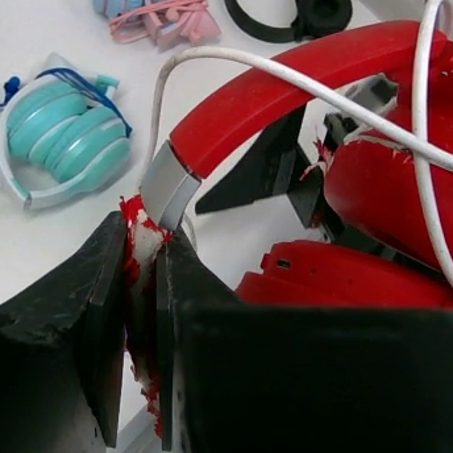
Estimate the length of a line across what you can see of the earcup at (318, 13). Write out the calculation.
True size: about 6.6 cm
Endpoints: (300, 13), (352, 13)
Size in the image = 352 - 300 = 52 px
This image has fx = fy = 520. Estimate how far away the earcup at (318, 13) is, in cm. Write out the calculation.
Distance from the camera = focal length * true size / size in the image = 520 * 6.6 / 52 = 66.0 cm
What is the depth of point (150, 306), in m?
0.081
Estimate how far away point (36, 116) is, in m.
0.470
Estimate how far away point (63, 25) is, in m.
0.600
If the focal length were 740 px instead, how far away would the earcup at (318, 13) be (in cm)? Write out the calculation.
Distance from the camera = focal length * true size / size in the image = 740 * 6.6 / 52 = 93.9 cm
